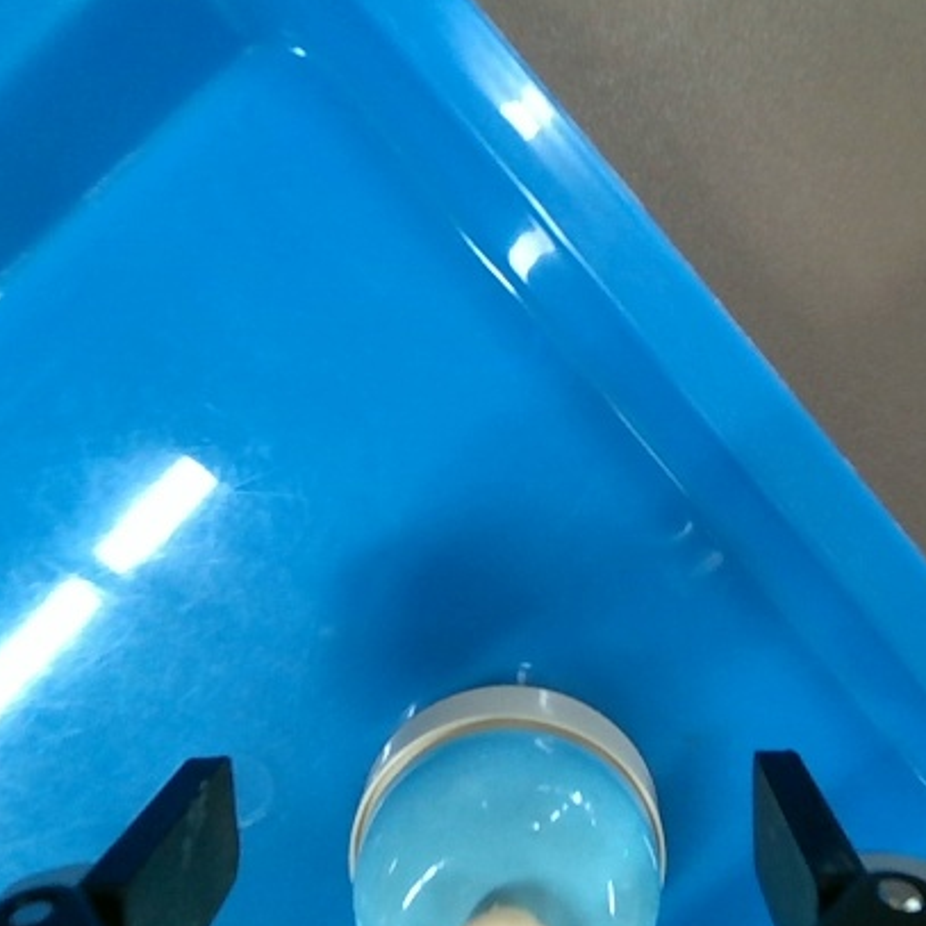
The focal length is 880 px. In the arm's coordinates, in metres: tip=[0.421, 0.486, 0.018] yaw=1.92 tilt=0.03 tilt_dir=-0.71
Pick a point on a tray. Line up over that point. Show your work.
Tray: pixel (280, 399)
Going straight down, the gripper lands at: (493, 770)
Offset right in the picture ~ -0.043 m
Offset up in the picture ~ 0.068 m
Picture right, in the arm's axes = (cos(yaw), sin(yaw)) = (cos(1.92), sin(1.92)) = (-0.342, 0.940)
Picture up, in the arm's axes = (-sin(yaw), cos(yaw)) = (-0.940, -0.342)
Move = offset right * picture right + offset up * picture up = -0.043 * (-0.342, 0.940) + 0.068 * (-0.940, -0.342) = (-0.049, -0.064) m
New position = tip + move = (0.421, 0.486) + (-0.049, -0.064) = (0.372, 0.422) m
Distance to move = sqrt((-0.049)**2 + (-0.064)**2) = 0.081 m
Lined up before moving (within 0.02 m)? 0.081 >= 0.02, so no
